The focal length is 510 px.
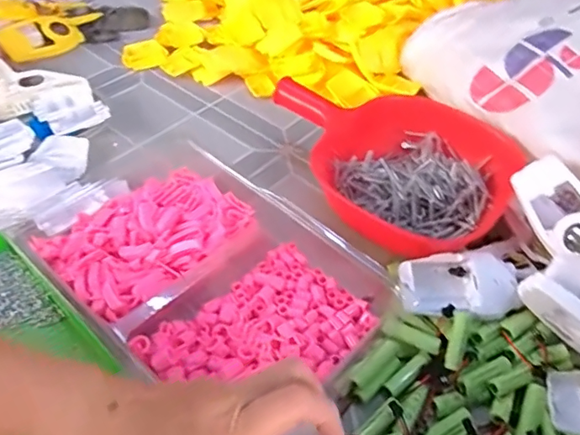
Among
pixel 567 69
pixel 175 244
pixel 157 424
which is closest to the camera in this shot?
pixel 157 424

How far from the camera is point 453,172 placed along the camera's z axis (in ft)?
1.839

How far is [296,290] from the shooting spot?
0.488m

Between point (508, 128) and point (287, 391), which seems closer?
point (287, 391)

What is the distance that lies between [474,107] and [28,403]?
552 millimetres

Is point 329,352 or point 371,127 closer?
point 329,352

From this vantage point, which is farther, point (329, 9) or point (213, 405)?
point (329, 9)

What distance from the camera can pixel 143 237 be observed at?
1.659 feet

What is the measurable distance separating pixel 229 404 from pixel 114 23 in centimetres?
71.6

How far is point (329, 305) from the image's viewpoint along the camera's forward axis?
480 millimetres

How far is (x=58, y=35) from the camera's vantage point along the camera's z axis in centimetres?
77.0

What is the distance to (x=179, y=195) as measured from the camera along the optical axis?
1.796 ft

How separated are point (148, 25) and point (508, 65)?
1.859ft

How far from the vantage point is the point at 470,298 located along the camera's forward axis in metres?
0.468

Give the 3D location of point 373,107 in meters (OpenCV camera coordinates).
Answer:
(0.098, -0.129, 0.590)

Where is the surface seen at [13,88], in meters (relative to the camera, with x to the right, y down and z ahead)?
(-0.351, -0.165, 0.670)

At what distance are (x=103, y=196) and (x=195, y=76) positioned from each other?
0.267 m

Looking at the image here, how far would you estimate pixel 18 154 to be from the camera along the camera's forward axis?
59.6cm

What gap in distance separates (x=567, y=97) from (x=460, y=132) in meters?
0.117

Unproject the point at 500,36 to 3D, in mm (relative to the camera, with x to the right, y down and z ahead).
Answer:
(264, -227, 626)

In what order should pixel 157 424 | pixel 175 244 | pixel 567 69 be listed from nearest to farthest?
pixel 157 424 → pixel 175 244 → pixel 567 69

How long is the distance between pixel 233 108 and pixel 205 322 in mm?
353

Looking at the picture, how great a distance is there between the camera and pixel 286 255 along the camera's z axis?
509 mm
